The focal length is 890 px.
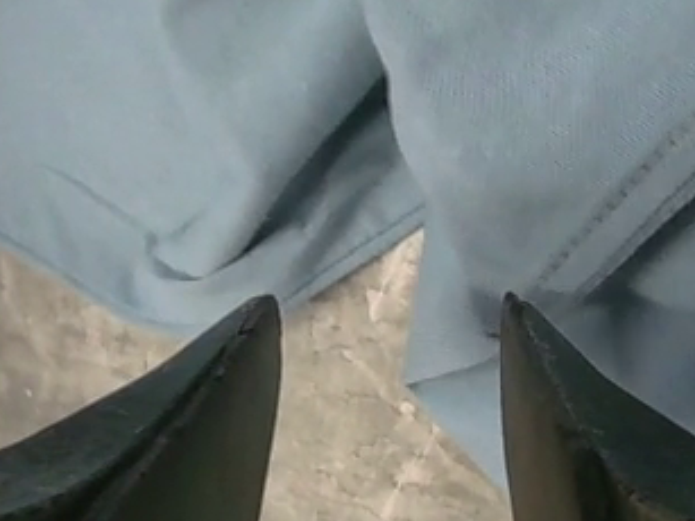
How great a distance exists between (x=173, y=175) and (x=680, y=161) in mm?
166

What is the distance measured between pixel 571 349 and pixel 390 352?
111 millimetres

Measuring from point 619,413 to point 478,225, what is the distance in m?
0.066

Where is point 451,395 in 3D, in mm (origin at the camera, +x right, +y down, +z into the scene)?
(24, 30, 202)

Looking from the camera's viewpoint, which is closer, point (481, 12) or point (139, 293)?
point (481, 12)

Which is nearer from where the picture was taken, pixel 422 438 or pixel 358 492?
pixel 422 438

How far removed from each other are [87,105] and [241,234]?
10.0 cm

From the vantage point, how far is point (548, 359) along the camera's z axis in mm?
111

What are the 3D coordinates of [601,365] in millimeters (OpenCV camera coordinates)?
(46, 19, 160)

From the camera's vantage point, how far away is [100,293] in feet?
0.973

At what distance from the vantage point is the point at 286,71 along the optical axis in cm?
18.0

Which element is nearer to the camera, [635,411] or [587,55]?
[635,411]

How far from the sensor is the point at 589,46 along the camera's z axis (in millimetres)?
134

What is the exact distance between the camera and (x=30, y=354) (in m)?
0.348

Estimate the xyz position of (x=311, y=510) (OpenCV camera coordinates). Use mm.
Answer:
(-10, 72, 264)

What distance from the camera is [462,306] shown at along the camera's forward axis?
0.169 m

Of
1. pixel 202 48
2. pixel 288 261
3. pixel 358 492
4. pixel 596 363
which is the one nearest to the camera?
pixel 596 363

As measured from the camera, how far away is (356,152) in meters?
0.203

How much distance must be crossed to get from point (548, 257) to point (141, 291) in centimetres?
15.4

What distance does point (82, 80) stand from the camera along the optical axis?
0.915ft

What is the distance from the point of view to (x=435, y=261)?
0.175 m

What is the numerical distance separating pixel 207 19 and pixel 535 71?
0.076 metres

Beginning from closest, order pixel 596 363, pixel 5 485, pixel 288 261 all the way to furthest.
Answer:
pixel 5 485, pixel 596 363, pixel 288 261
